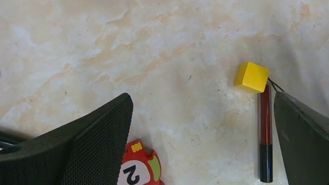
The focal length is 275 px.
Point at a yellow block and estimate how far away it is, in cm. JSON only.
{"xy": [252, 77], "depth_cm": 27.8}
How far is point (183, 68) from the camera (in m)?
0.290
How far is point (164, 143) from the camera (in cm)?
27.4
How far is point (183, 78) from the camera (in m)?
0.288
